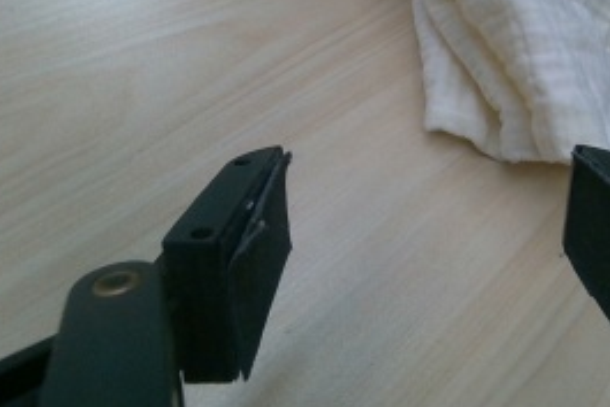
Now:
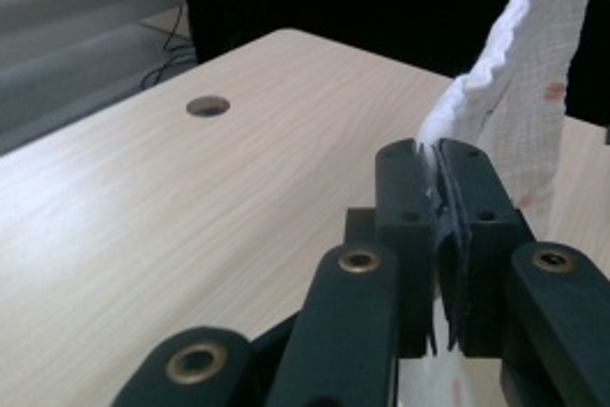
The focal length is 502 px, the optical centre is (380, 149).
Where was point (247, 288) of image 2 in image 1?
out of view
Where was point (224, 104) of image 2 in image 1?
out of view
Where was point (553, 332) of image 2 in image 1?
on the gripper
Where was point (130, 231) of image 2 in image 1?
out of view
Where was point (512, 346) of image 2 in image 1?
on the gripper
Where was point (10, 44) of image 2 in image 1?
out of view
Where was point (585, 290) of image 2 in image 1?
on the gripper
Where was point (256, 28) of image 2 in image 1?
out of view
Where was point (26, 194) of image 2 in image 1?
out of view
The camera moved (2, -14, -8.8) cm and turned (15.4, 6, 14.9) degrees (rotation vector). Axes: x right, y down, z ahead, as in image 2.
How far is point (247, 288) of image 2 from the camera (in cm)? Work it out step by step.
In image 1: out of view, so can't triangulate
Depth by eye: about 38.2 cm
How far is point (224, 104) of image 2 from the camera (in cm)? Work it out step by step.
In image 1: out of view, so can't triangulate
Depth by eye: about 59.2 cm
